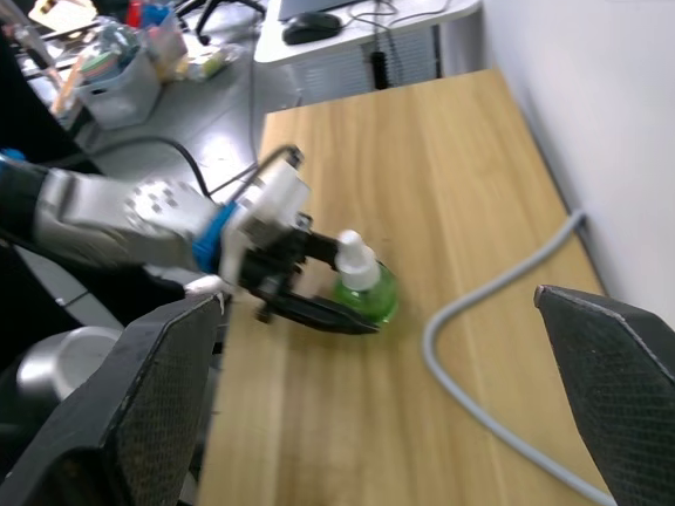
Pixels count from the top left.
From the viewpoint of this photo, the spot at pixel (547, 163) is 49.7 centimeters away.
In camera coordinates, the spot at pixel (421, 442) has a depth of 29.1 centimeters.
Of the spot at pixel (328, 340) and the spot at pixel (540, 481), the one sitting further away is the spot at pixel (328, 340).
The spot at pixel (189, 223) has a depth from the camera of 33.0 centimeters.
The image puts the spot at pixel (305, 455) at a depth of 30.1 centimeters.
